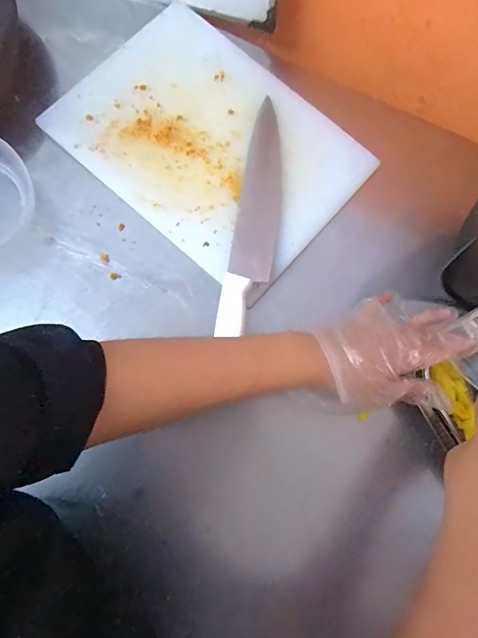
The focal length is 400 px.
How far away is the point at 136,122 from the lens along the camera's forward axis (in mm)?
512

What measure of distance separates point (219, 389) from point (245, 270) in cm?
16.7

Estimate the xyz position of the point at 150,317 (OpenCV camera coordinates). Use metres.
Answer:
(-0.101, -0.001, 0.480)

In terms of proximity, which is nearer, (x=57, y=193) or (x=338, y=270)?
(x=57, y=193)

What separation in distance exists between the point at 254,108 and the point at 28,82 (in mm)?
284

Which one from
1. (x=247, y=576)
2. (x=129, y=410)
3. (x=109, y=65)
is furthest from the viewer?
(x=109, y=65)

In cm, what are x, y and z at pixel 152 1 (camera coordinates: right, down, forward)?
(-11.1, -41.4, 55.5)

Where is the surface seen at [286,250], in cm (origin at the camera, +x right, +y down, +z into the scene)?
(5.7, -7.9, 47.3)

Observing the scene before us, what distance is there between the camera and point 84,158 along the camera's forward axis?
0.499 metres

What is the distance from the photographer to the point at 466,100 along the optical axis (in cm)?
52.8

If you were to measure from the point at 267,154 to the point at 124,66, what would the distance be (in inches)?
8.53

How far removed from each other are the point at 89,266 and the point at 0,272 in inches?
3.71

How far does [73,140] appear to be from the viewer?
0.502 m

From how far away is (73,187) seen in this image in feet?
1.646

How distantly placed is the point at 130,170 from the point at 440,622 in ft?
1.749

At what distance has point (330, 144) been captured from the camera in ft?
1.644

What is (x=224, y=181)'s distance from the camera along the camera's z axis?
1.628 ft

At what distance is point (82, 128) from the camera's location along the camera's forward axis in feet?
1.682

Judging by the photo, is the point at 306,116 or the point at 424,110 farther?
the point at 424,110

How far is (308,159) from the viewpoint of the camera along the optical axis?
49.7cm

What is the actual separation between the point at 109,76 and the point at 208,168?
178 mm

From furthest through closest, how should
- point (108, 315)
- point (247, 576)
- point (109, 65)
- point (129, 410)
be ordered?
1. point (109, 65)
2. point (108, 315)
3. point (247, 576)
4. point (129, 410)
